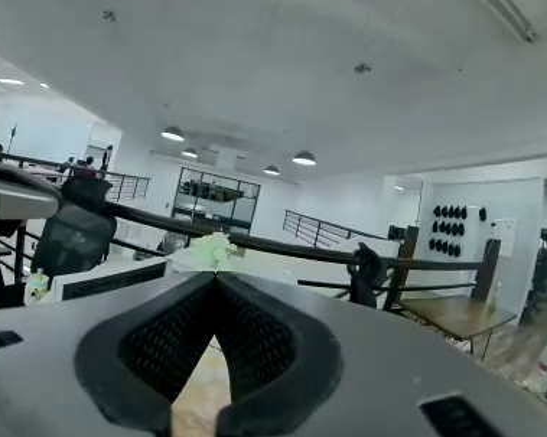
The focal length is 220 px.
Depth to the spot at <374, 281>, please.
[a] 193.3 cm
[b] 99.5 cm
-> b
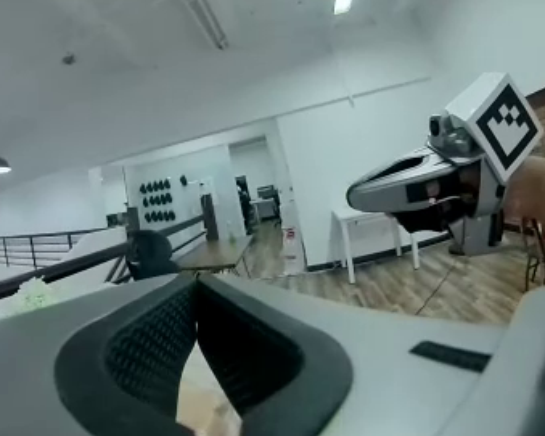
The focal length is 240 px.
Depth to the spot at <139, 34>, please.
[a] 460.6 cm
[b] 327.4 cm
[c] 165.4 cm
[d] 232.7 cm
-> d
